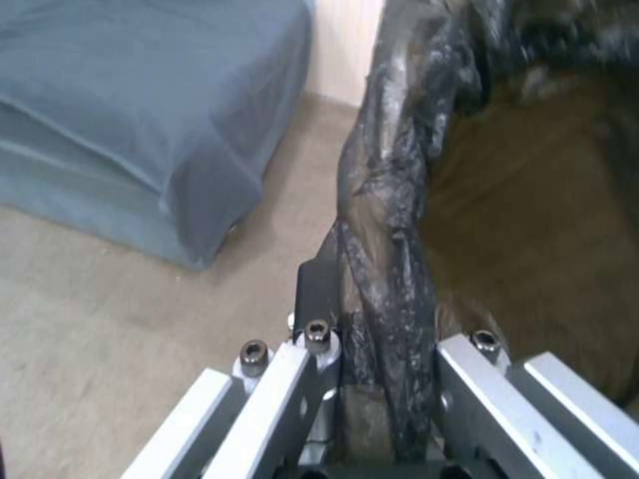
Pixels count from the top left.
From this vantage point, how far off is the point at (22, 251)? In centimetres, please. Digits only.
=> 74.1
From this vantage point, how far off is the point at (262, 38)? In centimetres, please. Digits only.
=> 78.7
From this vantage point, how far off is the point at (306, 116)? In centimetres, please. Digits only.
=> 122.5
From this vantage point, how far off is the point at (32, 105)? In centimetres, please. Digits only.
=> 54.6
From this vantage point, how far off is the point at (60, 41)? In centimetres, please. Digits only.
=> 66.4
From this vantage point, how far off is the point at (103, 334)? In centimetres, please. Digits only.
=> 63.4
